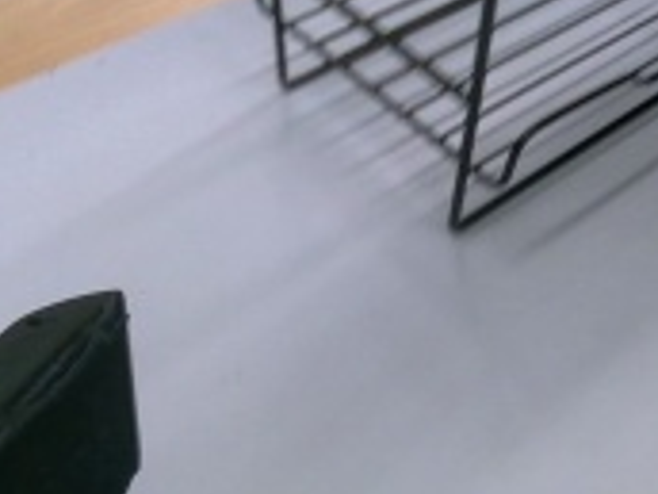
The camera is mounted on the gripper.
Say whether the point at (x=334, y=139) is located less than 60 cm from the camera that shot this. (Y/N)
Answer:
Y
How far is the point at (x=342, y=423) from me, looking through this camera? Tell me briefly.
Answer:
The distance between the lens and the point at (x=342, y=423) is 25.9 cm.
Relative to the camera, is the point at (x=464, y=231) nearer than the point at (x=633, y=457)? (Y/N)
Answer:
N
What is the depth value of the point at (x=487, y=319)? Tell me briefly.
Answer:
Measured from the camera, the point at (x=487, y=319) is 28.6 cm away.
